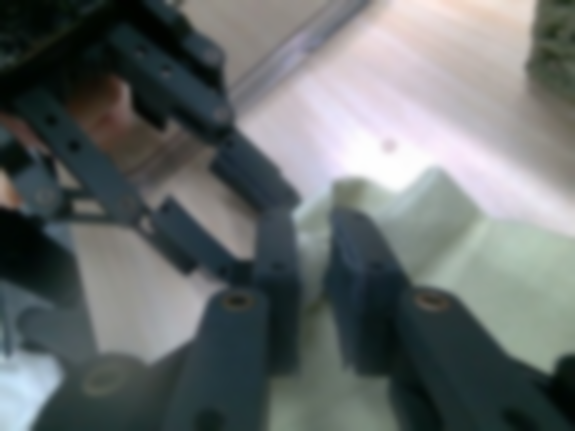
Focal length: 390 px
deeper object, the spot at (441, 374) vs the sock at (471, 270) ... sock at (471, 270)
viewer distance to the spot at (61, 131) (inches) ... 4.4
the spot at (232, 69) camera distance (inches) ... 8.3
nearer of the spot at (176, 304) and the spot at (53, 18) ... spot at (53, 18)
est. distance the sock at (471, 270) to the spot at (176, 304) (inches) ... 4.4
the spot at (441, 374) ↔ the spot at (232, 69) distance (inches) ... 7.7
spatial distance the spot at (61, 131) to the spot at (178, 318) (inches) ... 3.3
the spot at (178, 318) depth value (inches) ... 6.2
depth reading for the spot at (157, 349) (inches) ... 6.1
